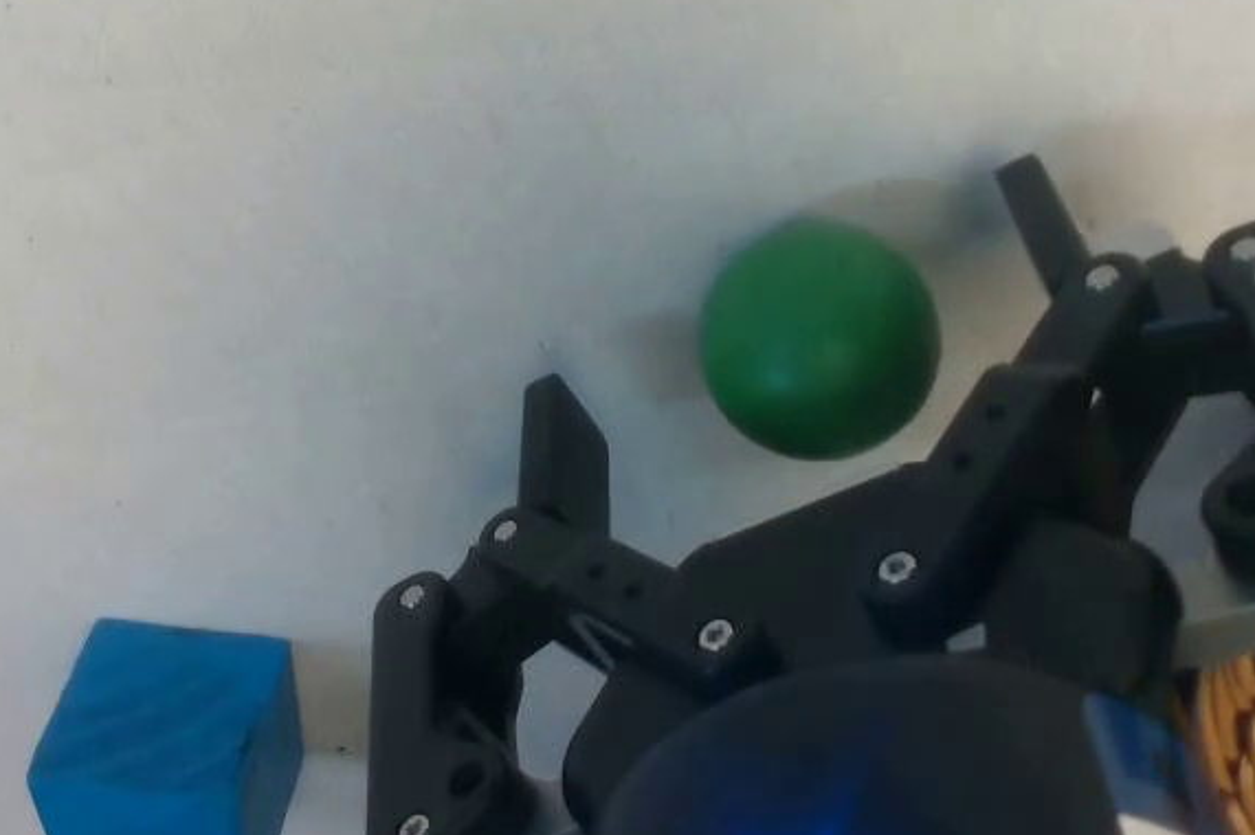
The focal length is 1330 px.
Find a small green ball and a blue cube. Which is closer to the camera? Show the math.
Small green ball: at (818, 337), depth ~ 22.1 cm
Blue cube: at (159, 789), depth ~ 30.9 cm
Compare the depths: 22.1 < 30.9
Closer to the camera: small green ball
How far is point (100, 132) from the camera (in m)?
0.251
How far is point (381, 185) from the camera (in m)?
0.254
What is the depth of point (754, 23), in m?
0.227
